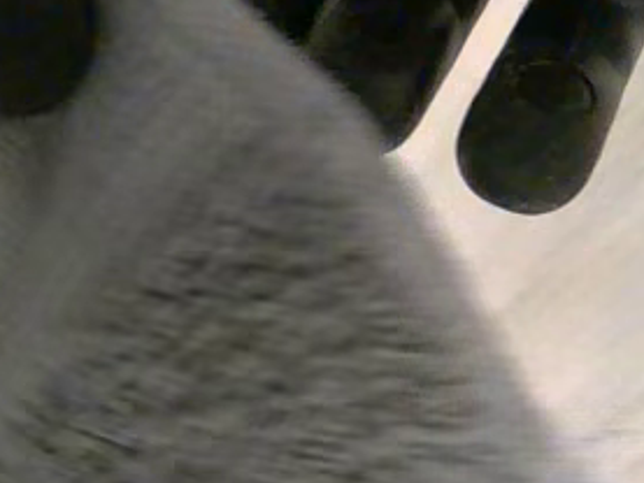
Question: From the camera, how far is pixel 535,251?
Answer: That's 54.9 centimetres.

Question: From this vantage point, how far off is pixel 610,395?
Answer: Close to 52.6 centimetres.

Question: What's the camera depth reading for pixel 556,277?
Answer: Maybe 54.2 centimetres.

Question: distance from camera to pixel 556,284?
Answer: The depth is 54.2 centimetres.

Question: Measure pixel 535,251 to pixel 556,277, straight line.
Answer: Just about 1.9 centimetres.

